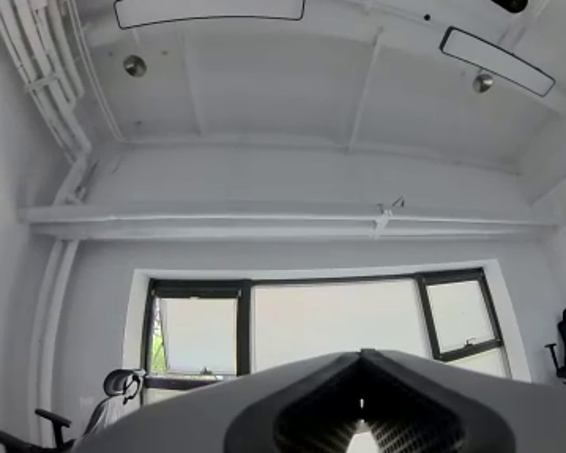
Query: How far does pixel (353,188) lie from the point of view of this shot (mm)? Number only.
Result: 2153
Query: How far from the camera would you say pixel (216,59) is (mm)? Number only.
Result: 1935
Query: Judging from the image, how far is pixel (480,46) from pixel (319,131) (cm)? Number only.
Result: 170.4
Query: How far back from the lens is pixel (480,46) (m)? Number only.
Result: 1.034
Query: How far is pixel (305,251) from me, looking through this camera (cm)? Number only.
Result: 198.8
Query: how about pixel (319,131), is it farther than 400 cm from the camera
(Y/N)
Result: N.
